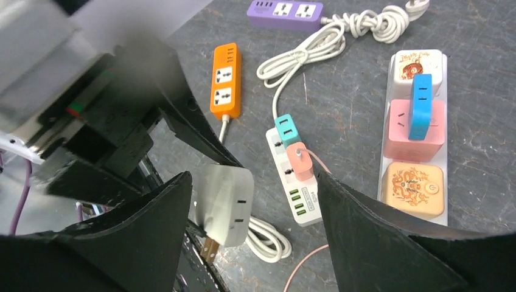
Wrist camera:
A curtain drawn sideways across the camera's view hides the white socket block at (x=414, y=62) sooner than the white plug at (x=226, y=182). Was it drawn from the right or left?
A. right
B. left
A
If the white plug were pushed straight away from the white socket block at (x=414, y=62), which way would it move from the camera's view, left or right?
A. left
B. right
A
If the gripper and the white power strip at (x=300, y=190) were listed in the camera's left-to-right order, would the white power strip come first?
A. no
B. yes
A
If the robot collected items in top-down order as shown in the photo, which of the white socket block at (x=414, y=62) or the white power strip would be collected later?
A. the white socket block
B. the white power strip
B
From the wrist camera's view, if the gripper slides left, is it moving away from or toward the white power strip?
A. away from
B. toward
A
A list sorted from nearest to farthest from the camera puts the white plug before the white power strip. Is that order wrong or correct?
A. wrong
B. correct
B
